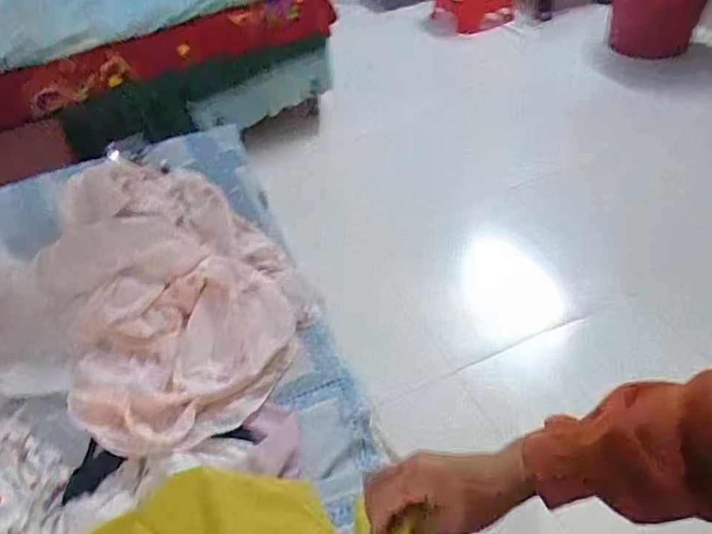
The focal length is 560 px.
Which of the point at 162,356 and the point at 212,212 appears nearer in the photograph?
the point at 162,356

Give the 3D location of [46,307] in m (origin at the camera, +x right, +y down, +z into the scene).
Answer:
(-0.546, 0.071, 0.971)

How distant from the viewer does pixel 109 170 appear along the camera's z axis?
1.047 meters

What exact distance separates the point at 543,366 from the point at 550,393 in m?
0.108

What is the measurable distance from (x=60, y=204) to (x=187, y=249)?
0.281 m

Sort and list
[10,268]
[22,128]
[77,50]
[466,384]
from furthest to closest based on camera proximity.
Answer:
[22,128] > [77,50] > [466,384] > [10,268]

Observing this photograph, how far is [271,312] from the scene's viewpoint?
38.68 inches

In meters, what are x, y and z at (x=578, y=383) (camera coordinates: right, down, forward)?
(0.676, 0.354, 1.697)

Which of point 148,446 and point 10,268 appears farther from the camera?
point 10,268

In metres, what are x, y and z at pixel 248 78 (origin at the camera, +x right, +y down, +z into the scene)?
(-0.405, -0.709, 2.079)

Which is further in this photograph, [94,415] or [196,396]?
[196,396]

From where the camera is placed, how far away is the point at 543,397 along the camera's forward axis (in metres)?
1.647

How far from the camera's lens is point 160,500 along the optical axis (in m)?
0.652

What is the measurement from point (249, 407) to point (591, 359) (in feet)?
3.958

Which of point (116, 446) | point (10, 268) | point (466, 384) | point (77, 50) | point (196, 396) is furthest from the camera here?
point (77, 50)

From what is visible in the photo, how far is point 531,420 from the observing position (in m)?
1.657

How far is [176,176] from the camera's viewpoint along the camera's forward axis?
112.6 centimetres

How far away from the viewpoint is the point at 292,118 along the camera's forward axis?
7.423ft

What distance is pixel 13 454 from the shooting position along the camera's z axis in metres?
0.838

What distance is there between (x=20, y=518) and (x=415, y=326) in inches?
42.20

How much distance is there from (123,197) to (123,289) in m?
0.215

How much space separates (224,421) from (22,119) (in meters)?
1.822

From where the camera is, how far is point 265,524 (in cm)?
61.1
